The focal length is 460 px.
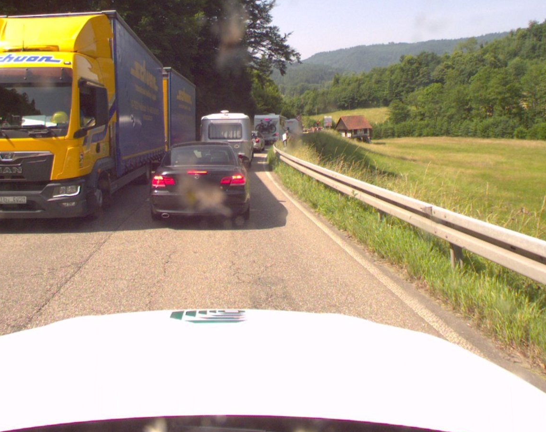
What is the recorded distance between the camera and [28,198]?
23.7 feet

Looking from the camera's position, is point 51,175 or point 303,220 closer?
point 51,175

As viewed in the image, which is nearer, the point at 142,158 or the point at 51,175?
the point at 51,175

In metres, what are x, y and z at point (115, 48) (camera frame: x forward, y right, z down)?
(9.11, -3.41, -3.49)

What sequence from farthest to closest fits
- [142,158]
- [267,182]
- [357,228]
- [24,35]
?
[267,182] > [142,158] > [24,35] > [357,228]

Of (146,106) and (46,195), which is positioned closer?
(46,195)

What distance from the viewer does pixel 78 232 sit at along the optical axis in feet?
23.1

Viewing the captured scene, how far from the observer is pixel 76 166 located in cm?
721

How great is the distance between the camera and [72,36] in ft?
26.5

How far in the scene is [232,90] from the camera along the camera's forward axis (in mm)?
54071

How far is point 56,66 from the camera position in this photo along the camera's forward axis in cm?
723

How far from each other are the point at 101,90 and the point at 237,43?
4016cm

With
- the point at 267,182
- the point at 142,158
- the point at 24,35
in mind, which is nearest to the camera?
the point at 24,35

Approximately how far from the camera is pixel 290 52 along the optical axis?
68.1 m

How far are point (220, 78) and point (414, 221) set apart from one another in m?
48.4

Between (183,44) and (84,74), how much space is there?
1289 inches

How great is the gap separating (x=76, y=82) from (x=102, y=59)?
1.98 metres

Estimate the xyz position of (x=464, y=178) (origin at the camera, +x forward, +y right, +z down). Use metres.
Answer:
(58.48, 21.69, -4.78)

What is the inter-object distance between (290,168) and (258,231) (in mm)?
7519

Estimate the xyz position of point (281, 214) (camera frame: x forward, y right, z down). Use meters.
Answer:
(8.78, 0.07, -0.05)

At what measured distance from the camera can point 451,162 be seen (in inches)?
2950

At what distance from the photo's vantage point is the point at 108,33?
8759 millimetres

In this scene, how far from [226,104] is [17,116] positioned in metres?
46.1
